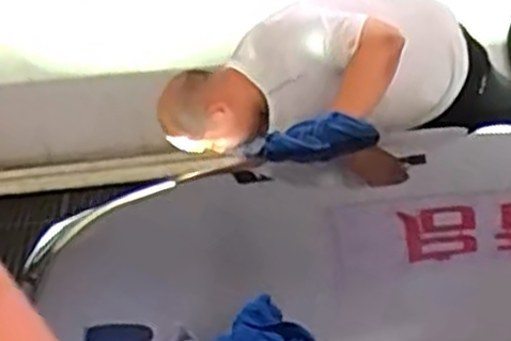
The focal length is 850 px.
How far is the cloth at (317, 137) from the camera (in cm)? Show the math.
Edges: (258, 157), (370, 123)
Physical size ≈ 24.1 cm
Size in pixels = √((370 - 258)² + (157 - 123)²) = 117 px
Distance from the camera = focal length · physical size / size in pixels = 850 · 24.1 / 117 = 175.1 cm
